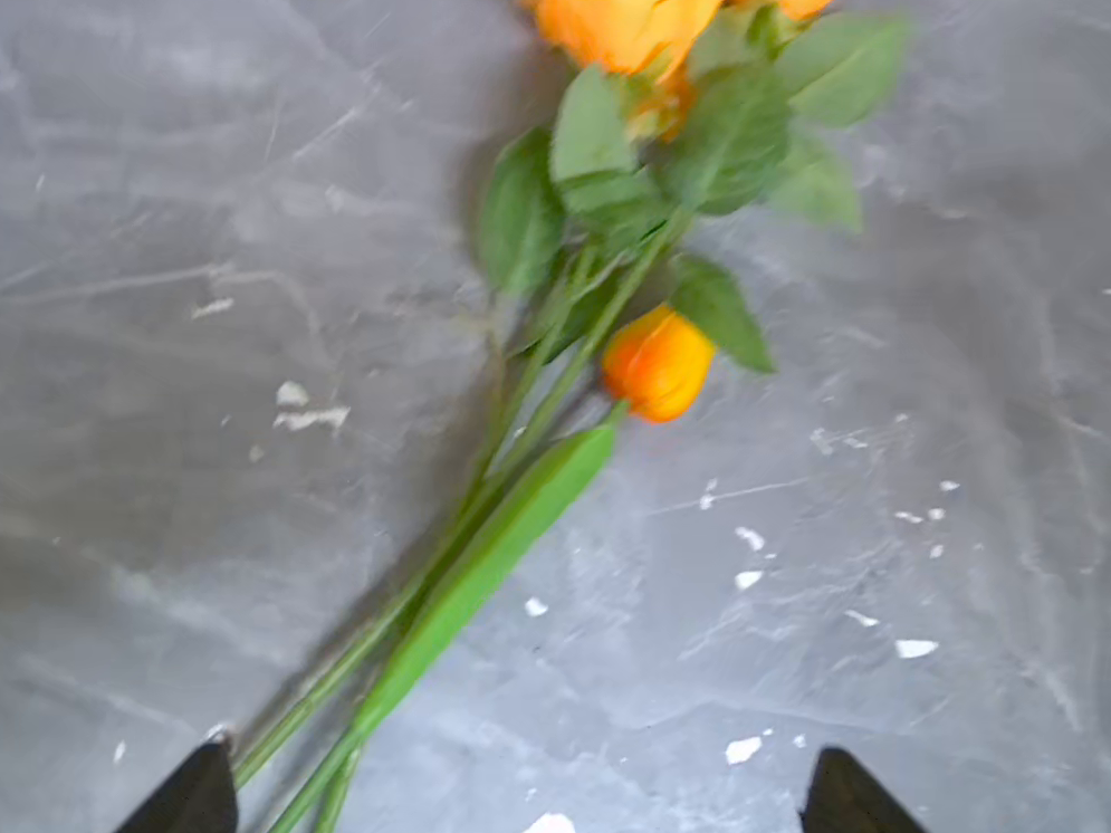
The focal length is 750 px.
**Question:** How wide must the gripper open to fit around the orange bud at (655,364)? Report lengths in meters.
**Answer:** 0.034 m.

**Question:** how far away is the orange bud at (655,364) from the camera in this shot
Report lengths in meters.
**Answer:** 0.257 m.

